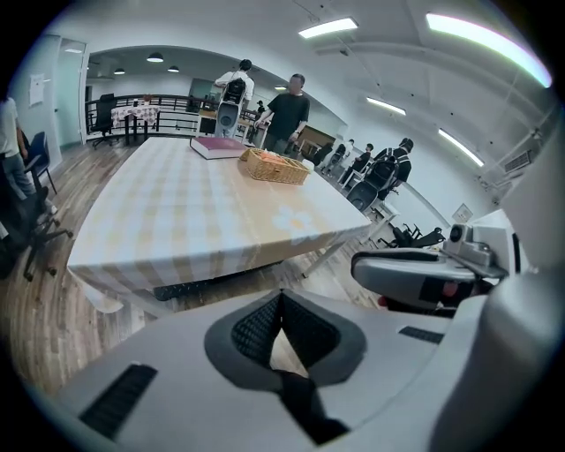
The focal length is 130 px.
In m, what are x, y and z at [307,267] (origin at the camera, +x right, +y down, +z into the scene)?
(0.260, 0.423, 1.323)

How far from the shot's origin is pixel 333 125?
4.54 meters

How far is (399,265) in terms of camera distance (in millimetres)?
79

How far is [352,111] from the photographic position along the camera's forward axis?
3.95 metres

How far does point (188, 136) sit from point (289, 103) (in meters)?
2.61

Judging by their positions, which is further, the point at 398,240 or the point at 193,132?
the point at 193,132

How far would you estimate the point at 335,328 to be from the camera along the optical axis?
51 millimetres

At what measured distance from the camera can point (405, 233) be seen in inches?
88.77

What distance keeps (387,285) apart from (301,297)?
0.07 m

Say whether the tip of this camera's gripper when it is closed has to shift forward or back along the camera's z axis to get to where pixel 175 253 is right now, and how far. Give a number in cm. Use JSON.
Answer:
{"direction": "forward", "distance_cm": 9.1}

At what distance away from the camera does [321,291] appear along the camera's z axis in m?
1.16

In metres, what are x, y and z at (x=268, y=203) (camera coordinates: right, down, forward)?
(-0.045, -0.076, 0.441)

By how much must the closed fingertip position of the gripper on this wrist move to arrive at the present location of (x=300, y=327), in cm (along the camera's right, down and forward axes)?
(0.4, 1.5, -3.3)

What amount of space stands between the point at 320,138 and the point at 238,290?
5.78 metres

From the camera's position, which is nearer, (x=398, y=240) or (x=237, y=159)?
(x=237, y=159)

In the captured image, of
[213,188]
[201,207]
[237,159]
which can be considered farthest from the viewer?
[237,159]

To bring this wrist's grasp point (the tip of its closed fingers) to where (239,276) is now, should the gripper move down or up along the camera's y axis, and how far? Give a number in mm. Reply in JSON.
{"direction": "down", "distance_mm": 340}

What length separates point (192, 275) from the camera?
0.852ft

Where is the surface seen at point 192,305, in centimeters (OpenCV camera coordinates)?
(-56.7, 50.3, 68.0)

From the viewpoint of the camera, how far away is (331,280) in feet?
4.32

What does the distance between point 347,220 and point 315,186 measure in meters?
0.30

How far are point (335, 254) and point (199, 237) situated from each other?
67.26 inches

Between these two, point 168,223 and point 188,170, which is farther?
point 188,170

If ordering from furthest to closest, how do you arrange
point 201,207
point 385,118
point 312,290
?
1. point 385,118
2. point 312,290
3. point 201,207

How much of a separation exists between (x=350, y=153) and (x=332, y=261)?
4.66 metres

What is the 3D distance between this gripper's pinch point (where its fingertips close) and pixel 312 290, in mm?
1192

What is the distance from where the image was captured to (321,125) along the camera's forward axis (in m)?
4.51
